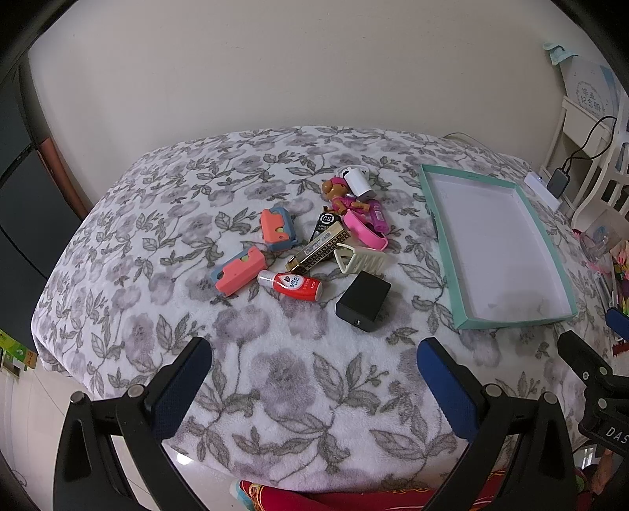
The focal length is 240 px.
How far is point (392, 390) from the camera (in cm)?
20.9
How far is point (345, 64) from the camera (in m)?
0.43
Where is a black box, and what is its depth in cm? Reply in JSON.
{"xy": [359, 306], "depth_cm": 23.4}
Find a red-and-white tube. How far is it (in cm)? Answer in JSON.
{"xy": [295, 286], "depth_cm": 26.4}
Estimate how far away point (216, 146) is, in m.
0.55
